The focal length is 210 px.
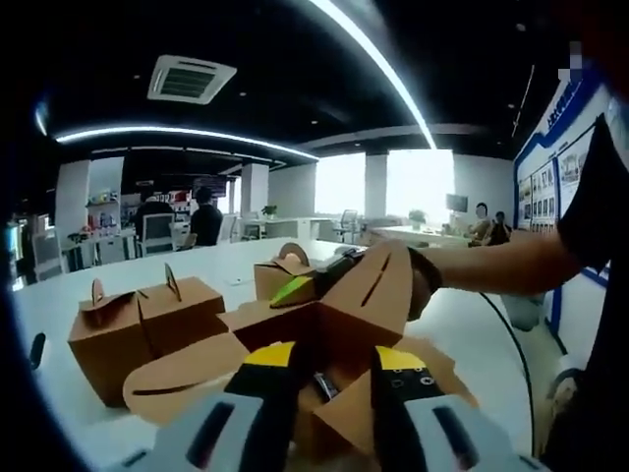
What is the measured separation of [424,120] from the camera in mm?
2484

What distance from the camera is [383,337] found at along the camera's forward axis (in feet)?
0.527

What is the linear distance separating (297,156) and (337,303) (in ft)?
18.628

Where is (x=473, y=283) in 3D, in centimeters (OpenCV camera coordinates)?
(20.4, 4.5, 24.3)

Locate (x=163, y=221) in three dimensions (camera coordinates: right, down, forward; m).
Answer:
(-2.028, -0.372, 1.906)

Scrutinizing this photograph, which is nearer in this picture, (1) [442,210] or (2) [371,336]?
(2) [371,336]

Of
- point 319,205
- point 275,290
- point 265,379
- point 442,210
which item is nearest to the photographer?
point 265,379

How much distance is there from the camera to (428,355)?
0.113 metres

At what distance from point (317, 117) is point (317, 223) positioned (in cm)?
229.1

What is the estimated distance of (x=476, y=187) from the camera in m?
3.388

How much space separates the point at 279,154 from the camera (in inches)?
197.79

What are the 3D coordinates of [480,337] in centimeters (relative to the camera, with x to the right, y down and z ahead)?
(23.8, 13.6, 24.6)

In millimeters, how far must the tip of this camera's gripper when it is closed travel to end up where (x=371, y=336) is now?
64

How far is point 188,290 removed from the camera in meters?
0.203

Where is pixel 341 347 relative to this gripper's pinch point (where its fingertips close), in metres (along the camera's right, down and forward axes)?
(0.014, 0.046, 0.071)

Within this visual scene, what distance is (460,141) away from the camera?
326.5 centimetres

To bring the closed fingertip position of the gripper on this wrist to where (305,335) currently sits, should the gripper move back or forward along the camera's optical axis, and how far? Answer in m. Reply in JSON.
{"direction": "forward", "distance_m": 0.076}

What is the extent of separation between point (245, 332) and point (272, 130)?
439.4 centimetres

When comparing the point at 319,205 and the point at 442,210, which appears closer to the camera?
the point at 442,210

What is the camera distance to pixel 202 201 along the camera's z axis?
2098 mm

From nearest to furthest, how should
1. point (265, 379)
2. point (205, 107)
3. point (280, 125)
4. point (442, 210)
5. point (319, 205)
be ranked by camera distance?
point (265, 379)
point (205, 107)
point (280, 125)
point (442, 210)
point (319, 205)

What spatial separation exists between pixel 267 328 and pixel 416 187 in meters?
4.635

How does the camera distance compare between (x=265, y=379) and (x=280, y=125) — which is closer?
(x=265, y=379)

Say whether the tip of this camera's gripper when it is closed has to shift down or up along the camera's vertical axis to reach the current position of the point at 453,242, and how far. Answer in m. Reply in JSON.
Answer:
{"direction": "up", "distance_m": 0.161}

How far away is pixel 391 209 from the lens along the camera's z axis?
4.467 m

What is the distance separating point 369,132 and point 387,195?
4.865 feet

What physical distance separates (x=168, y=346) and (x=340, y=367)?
185 millimetres
